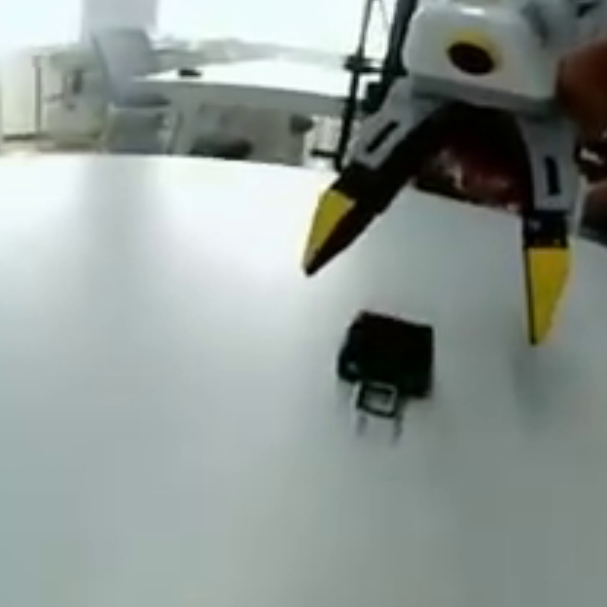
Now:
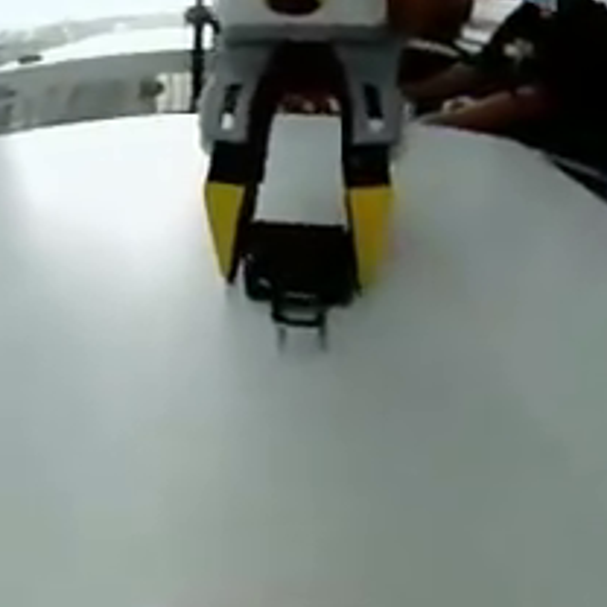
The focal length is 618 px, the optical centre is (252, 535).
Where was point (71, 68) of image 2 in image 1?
[227, 91]
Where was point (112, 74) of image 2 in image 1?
[266, 104]
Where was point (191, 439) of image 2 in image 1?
[256, 491]
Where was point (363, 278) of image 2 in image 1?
[437, 378]
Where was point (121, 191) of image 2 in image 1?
[248, 240]
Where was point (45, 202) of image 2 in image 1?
[177, 235]
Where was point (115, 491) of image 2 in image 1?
[183, 521]
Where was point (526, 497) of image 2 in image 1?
[527, 602]
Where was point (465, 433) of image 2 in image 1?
[491, 535]
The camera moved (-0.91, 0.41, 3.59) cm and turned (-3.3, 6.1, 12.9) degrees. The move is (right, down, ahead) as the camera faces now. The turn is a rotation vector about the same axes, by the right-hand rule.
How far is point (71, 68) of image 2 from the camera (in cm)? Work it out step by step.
In image 1: (227, 91)
Lens distortion: too large to triangulate
Depth ≈ 143.8 cm
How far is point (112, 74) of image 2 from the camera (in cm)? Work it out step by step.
In image 1: (266, 104)
Lens distortion: too large to triangulate
Depth ≈ 145.5 cm
